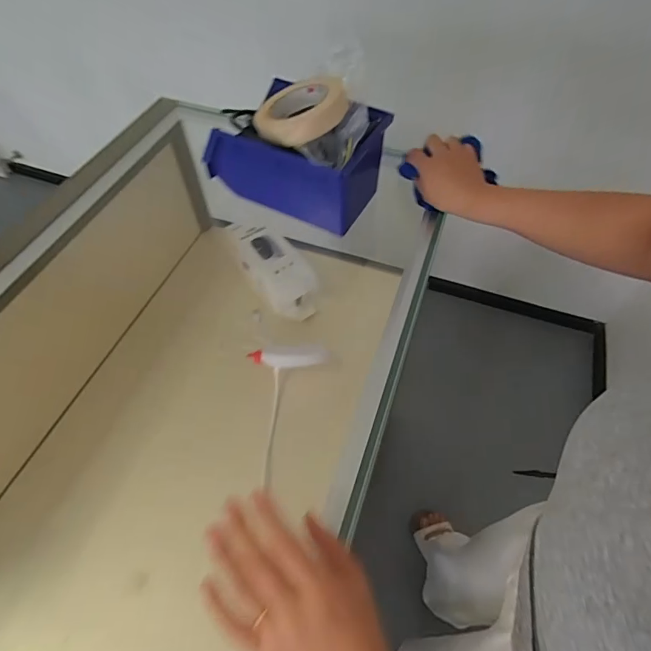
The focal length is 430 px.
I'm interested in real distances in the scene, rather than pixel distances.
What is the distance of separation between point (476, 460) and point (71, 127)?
2.21m

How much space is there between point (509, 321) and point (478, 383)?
0.30 m

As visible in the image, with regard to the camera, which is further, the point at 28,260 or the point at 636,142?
the point at 636,142

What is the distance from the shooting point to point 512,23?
641 mm

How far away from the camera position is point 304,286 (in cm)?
84.3

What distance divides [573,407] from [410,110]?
111.9 cm

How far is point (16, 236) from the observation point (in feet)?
2.01

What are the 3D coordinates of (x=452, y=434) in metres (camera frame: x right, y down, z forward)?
(0.428, 0.358, 1.433)

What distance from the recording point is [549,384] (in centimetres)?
145.2

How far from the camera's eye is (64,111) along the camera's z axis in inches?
76.14

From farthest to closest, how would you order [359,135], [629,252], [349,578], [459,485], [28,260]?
1. [459,485]
2. [28,260]
3. [359,135]
4. [629,252]
5. [349,578]

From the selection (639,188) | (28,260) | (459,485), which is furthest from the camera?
(459,485)

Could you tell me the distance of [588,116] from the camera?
879 mm

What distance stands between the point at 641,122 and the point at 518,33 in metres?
0.44

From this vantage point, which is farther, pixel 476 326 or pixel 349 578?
pixel 476 326

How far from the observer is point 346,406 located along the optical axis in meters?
0.91

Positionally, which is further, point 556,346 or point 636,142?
point 556,346

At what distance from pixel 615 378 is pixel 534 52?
4.010 feet

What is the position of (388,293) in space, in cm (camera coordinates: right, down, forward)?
(12.9, -6.5, 85.5)

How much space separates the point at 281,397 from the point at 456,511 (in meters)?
0.77

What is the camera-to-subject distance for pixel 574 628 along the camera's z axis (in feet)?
0.70

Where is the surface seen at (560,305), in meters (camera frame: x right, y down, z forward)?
(0.911, -0.079, 1.617)

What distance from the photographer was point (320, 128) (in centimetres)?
50.0
